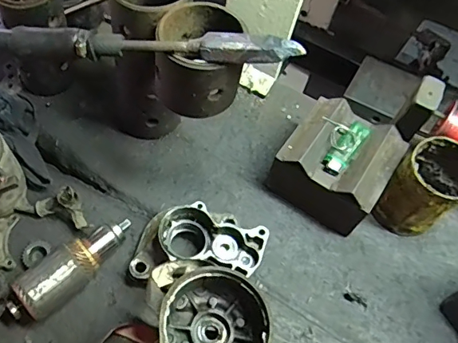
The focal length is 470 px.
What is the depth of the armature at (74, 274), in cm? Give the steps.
Opposite edges: (8, 312), (131, 223)
Actual size ≈ 17.5 cm
Size in the image = √((131 - 8)² + (312 - 223)²) = 152 px
Depth = focal length × actual size / size in the image = 470 × 17.5 / 152 = 54.1 cm
